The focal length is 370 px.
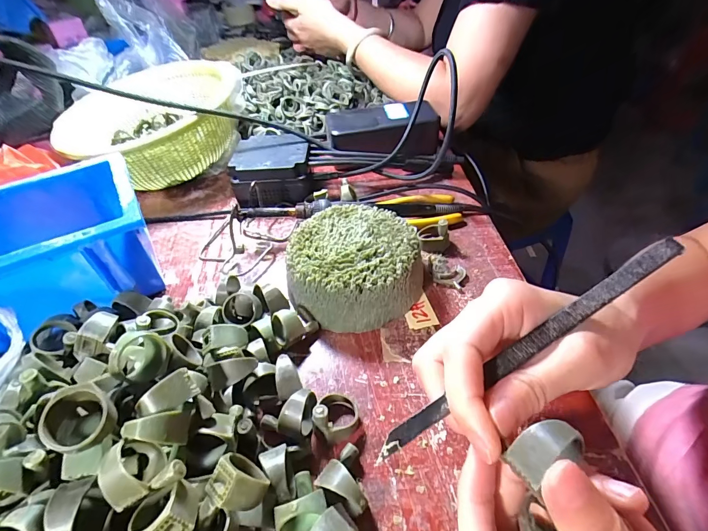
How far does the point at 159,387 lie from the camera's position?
0.18 m

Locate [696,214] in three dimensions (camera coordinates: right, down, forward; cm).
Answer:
(119.7, -17.9, 128.0)

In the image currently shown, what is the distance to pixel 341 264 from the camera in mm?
264

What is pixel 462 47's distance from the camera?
17.85 inches

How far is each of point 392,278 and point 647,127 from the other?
1910 millimetres

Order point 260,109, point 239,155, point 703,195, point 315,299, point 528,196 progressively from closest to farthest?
point 315,299, point 239,155, point 260,109, point 528,196, point 703,195

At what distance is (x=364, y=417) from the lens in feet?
0.74

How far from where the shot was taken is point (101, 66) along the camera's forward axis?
0.53 m

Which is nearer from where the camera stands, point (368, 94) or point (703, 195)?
point (368, 94)

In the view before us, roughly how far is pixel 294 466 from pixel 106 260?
0.19m

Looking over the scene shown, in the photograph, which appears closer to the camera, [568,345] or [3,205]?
[568,345]

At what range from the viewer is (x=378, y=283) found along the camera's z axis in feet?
0.83

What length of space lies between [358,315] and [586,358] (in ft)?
0.47

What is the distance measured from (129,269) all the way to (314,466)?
7.94 inches

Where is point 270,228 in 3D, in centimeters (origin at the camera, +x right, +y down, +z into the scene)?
(-8.5, -3.8, 37.2)

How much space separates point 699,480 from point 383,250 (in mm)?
267

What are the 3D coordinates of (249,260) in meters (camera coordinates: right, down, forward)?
(-0.097, -0.005, 0.338)

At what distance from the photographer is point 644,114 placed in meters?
1.52

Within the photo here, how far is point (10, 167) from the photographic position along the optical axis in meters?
0.30

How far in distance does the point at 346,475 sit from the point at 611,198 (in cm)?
199.3

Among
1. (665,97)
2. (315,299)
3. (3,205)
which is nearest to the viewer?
(315,299)

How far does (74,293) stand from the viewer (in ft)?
0.90

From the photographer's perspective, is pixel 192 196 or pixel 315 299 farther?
pixel 192 196
